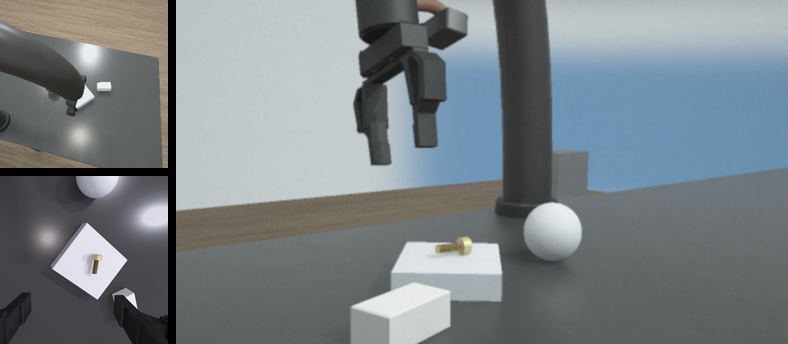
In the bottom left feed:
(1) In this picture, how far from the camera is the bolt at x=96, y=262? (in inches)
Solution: 7.9
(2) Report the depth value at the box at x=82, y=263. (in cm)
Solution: 20.4
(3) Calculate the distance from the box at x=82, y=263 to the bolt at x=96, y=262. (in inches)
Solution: 0.8
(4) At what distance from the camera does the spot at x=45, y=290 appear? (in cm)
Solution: 21.7
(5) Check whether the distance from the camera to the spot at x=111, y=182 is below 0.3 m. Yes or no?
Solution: Yes
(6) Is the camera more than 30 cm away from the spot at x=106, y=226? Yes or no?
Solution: No
